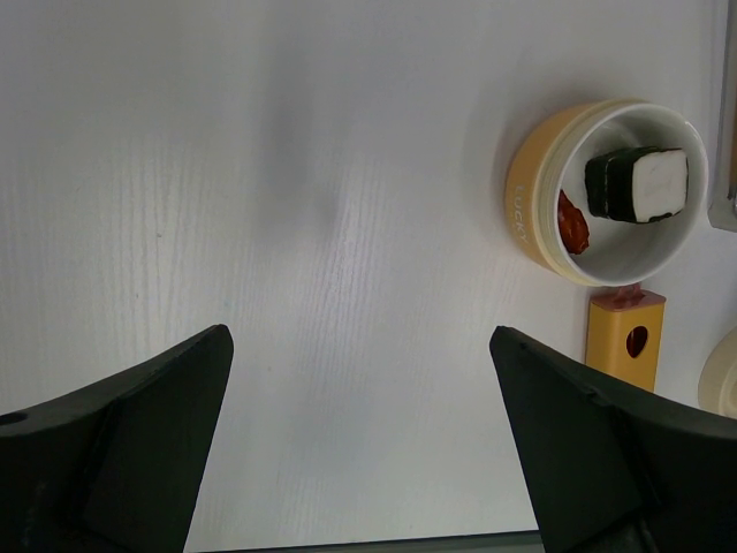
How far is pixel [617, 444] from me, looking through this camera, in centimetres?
7.8 cm
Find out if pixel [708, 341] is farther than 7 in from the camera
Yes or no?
Yes
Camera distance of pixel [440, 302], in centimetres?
31.9 cm
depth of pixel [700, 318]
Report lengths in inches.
15.0 in
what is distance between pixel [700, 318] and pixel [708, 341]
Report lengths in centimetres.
2.8 cm
